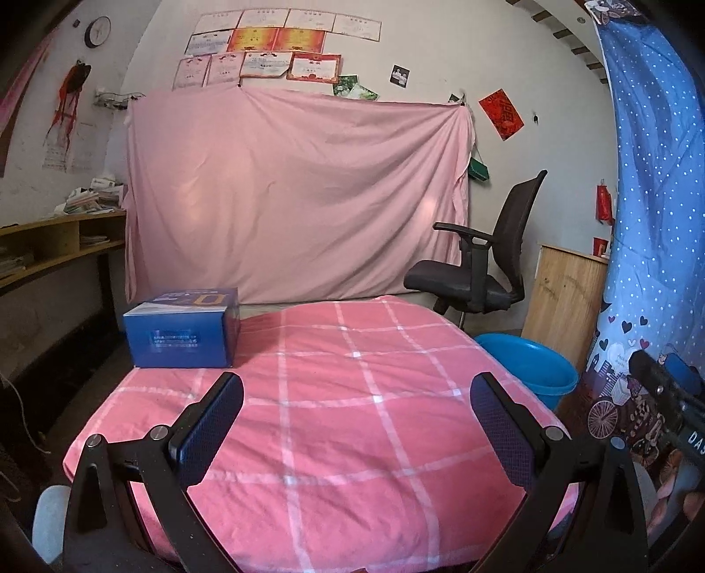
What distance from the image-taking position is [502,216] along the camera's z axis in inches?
42.77

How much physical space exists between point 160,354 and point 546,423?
48.3cm

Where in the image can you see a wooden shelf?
(49, 247)

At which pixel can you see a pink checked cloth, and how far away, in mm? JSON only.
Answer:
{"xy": [335, 410], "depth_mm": 269}

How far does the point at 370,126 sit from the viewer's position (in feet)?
3.920

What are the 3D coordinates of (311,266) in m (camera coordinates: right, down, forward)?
(-0.212, -0.155, 1.340)

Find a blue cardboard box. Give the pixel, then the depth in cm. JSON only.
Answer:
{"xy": [183, 329], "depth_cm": 27.5}

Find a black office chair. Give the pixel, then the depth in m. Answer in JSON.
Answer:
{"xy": [480, 273], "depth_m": 0.817}

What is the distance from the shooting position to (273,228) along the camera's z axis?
1244 mm

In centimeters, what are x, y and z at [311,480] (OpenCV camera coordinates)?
(-3.5, 15.0, 18.3)

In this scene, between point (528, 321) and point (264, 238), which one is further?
point (264, 238)

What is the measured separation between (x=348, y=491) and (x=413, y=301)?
56.47 inches

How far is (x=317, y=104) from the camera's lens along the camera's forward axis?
3.624 ft

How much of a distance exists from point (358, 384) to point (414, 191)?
1.259 metres

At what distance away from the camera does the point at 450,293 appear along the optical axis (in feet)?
2.959

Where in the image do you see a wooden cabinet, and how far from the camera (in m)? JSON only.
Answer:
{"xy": [564, 300], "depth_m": 0.743}

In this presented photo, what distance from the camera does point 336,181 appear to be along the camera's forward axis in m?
1.250

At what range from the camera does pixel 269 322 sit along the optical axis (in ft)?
1.543

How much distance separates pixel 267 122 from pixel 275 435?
135.6cm

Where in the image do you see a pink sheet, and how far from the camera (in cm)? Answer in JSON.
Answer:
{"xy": [291, 199], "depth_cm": 122.5}

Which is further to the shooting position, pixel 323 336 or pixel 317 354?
pixel 323 336

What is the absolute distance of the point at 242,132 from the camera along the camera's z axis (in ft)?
3.476
